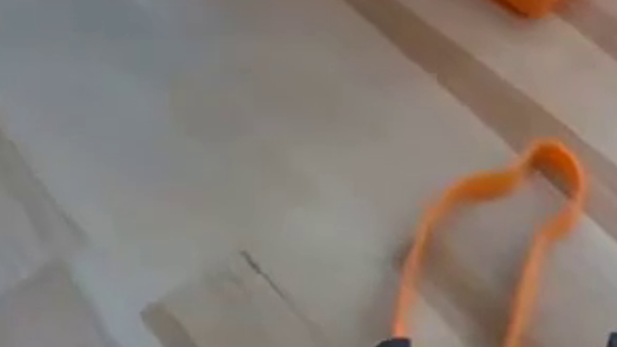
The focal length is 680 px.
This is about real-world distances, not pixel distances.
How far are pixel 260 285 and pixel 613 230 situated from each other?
0.080 metres

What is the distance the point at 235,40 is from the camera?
18.9cm

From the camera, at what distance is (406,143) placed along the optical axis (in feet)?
0.542

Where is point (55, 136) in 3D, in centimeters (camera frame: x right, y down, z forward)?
(-5.7, -0.8, 17.4)

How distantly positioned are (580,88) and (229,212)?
94 mm

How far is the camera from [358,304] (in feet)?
0.464

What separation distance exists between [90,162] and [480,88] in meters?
0.095

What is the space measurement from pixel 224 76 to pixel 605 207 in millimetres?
100

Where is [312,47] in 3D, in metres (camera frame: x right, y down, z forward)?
(0.002, -0.033, 0.186)

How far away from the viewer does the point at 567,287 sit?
0.139 m

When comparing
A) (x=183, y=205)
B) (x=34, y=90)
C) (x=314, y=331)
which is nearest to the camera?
(x=314, y=331)

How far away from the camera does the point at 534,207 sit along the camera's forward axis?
5.96 inches

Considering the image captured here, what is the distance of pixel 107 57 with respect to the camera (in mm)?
188

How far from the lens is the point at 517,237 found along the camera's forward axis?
0.483 ft

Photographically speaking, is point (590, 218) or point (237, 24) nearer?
point (590, 218)

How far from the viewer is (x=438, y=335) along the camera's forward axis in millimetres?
135

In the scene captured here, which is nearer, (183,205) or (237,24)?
(183,205)

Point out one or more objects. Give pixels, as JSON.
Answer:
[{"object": "orange rubber band", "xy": [484, 299]}]
